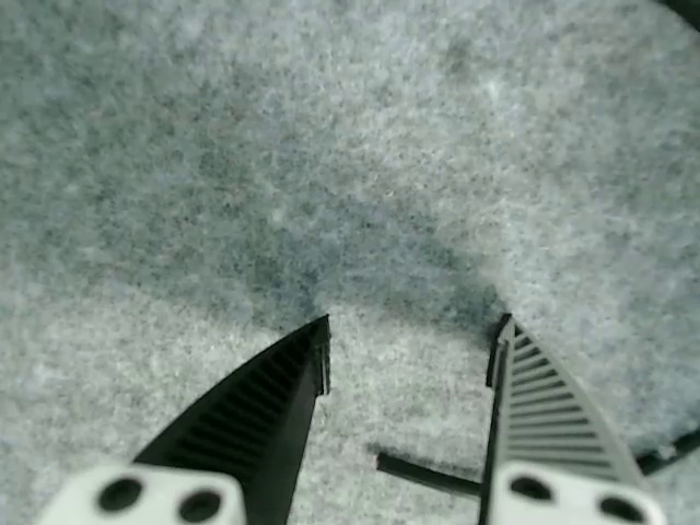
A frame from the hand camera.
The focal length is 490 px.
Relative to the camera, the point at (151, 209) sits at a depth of 11.4cm.
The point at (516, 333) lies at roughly 11.7cm from the camera.
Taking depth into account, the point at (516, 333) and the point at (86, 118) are 10.8cm apart.
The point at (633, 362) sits 12.4cm from the camera.
